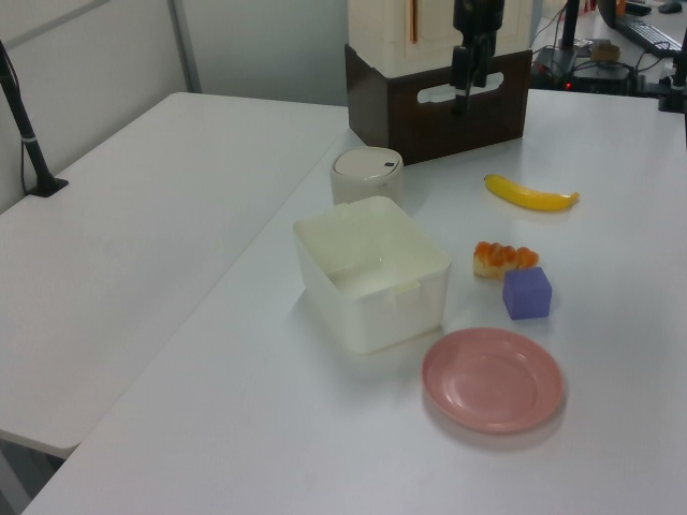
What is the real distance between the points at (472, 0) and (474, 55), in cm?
7.8
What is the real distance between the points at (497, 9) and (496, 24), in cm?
2.2
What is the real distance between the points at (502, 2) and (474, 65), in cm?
9.7
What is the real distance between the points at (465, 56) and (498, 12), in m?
0.080
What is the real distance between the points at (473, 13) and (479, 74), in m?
0.149
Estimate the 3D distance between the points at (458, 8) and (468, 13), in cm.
1.9
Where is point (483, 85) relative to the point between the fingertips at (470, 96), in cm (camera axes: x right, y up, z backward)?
2.7, 2.4, -2.6
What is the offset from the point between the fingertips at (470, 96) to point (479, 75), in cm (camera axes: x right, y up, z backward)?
1.8, 3.9, -2.0
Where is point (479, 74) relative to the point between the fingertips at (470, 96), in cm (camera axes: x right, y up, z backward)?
1.8, 4.1, -1.8
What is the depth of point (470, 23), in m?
0.971
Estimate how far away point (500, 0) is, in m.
0.964
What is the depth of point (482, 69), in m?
1.089
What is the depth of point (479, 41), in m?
0.999
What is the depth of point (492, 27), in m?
0.974
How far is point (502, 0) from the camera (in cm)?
96.4
